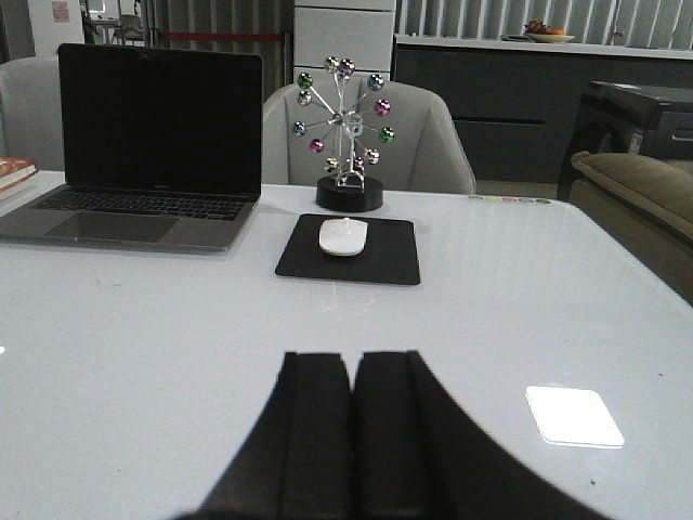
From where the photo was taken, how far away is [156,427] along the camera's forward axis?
14.68 inches

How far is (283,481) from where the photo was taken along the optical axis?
7.7 centimetres

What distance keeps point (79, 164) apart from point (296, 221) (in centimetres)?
35.8

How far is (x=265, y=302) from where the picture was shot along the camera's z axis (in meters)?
0.536

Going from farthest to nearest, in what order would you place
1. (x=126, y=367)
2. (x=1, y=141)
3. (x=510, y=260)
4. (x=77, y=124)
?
(x=1, y=141)
(x=77, y=124)
(x=510, y=260)
(x=126, y=367)

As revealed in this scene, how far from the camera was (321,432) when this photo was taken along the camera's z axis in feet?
0.286

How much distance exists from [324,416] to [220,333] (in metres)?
0.412

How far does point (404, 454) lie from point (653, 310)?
56.2 centimetres

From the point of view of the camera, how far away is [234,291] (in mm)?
555

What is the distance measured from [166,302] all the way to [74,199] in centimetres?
34.5

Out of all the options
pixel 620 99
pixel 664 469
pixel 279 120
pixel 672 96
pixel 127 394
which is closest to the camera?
pixel 664 469

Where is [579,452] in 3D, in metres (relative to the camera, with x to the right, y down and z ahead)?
(0.157, 0.139, 0.367)

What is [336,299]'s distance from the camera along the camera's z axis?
54.6 centimetres

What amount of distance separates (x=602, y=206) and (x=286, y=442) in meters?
1.521

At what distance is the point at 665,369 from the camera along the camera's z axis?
460 millimetres

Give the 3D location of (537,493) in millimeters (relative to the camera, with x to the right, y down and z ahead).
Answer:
(25, 33, 71)

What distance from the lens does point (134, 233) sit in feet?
2.184

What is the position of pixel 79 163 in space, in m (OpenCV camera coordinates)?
(-0.415, -0.131, 0.819)

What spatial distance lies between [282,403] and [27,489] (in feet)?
1.025

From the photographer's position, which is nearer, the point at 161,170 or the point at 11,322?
the point at 11,322

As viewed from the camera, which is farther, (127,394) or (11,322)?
(11,322)

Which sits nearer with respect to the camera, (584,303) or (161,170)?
(584,303)

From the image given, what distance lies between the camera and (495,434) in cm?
37.8
